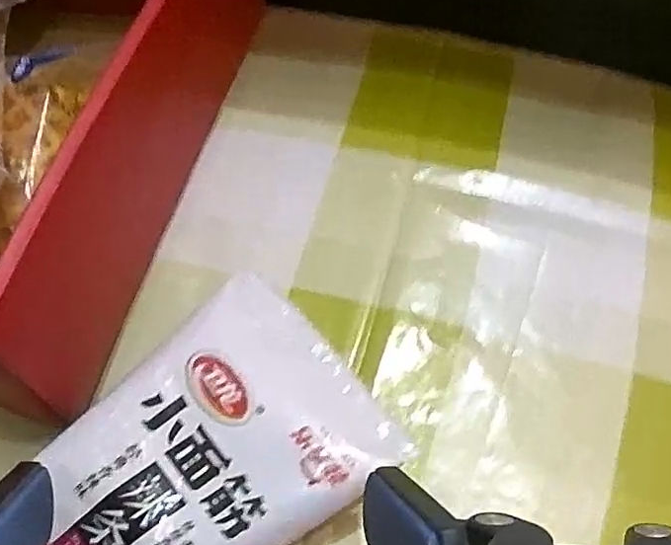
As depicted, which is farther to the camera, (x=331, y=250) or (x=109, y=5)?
(x=109, y=5)

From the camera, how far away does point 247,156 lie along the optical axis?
0.256m

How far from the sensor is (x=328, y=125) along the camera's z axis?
0.260m

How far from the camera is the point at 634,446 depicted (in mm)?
203

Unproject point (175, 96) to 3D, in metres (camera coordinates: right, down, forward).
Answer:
(-0.049, -0.056, 0.224)

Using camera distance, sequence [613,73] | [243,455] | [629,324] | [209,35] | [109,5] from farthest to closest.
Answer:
[109,5] > [613,73] > [209,35] > [629,324] > [243,455]

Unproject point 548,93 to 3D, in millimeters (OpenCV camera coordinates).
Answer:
(81, -66, 261)

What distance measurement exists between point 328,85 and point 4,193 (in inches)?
4.87

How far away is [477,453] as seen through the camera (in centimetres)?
20.5

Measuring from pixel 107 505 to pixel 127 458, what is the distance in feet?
0.045

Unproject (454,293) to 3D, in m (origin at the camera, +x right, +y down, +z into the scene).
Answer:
(0.037, 0.006, 0.227)

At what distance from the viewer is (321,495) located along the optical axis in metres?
0.178

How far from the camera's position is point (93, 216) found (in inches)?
7.50

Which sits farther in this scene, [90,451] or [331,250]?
[331,250]

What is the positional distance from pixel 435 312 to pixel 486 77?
0.321ft

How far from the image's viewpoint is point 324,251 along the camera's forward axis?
0.236 metres

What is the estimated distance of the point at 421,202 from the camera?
243mm

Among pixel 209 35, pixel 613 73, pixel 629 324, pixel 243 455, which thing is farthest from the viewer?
pixel 613 73

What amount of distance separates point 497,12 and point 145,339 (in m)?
0.174

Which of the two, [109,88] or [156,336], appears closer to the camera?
[109,88]

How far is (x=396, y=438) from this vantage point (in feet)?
0.603

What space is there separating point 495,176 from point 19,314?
0.522 ft

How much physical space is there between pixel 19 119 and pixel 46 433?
0.334 feet
